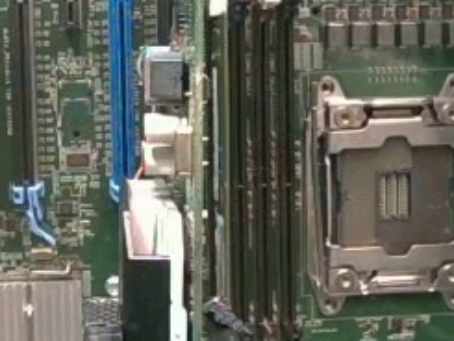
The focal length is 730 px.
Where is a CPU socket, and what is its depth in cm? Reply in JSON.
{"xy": [391, 164], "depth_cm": 31.1}
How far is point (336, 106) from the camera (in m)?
0.308
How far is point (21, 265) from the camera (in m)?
0.310
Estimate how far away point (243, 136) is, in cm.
30.7
